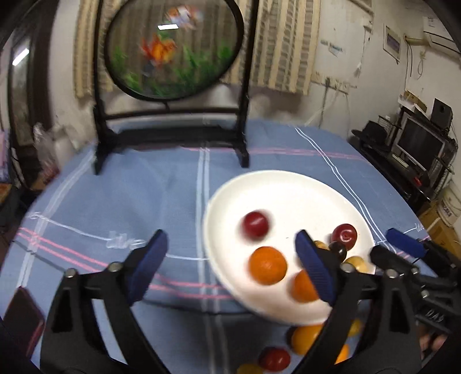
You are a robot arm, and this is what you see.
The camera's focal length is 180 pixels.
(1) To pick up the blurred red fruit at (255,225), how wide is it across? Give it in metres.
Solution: 0.035 metres
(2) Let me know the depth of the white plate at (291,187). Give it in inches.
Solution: 12.0 inches
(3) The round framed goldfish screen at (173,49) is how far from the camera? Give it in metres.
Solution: 0.267 metres
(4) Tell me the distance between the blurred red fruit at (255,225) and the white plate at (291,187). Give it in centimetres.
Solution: 13.4 centimetres
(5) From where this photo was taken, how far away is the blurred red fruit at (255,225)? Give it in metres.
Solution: 0.205 metres
